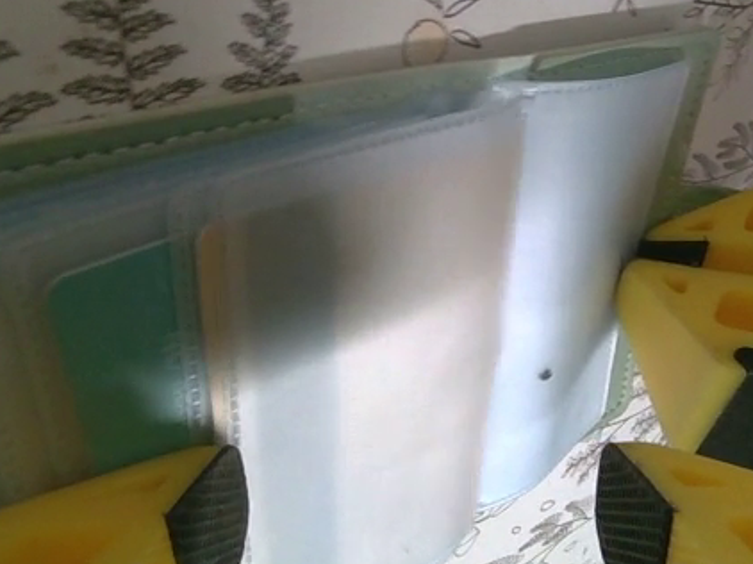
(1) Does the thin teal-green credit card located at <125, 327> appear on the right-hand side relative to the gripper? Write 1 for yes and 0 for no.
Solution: 0
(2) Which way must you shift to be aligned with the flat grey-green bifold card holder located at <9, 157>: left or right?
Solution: left
